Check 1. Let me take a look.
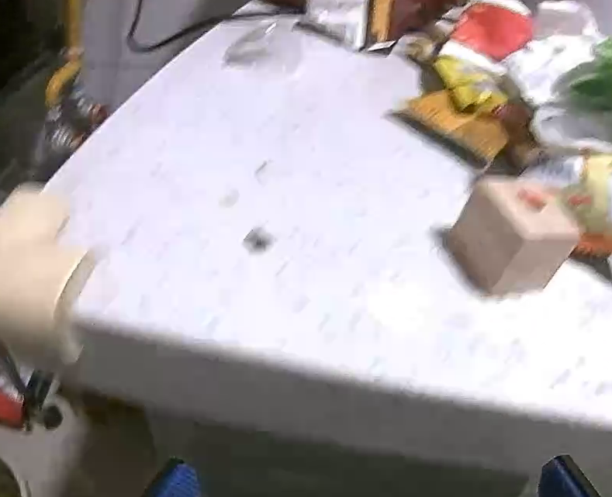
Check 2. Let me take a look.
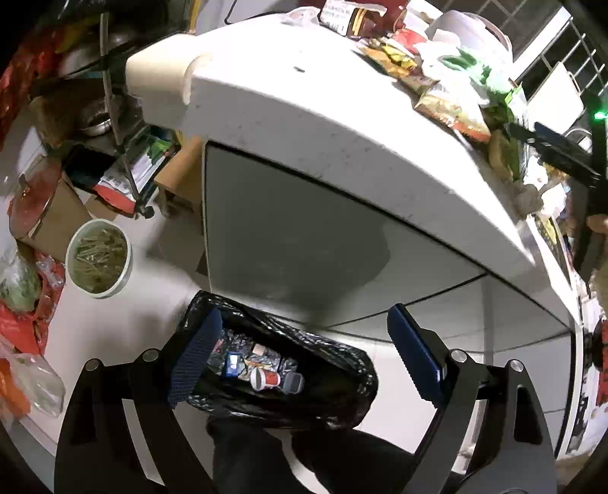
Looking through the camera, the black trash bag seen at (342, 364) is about 43.0 centimetres away.
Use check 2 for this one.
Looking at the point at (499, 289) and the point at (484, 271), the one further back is the point at (499, 289).
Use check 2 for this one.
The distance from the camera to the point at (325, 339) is 45.0 centimetres.
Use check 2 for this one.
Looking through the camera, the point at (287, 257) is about 33.5 centimetres away.
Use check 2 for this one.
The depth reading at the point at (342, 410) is 43.0 centimetres.
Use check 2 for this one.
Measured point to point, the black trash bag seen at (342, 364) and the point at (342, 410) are 13.0 centimetres apart.
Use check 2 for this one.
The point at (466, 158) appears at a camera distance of 17.5 centimetres.
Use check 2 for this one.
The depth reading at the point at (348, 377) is 48.2 centimetres.
